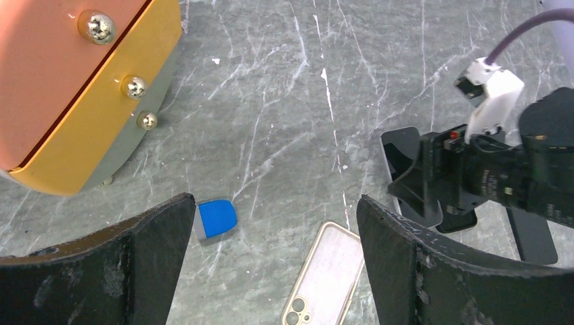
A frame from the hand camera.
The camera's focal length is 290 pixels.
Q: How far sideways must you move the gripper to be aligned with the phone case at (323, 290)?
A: 5.6 cm right
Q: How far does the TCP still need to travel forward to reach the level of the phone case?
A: about 3.5 cm
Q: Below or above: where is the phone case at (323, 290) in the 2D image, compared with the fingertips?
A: below
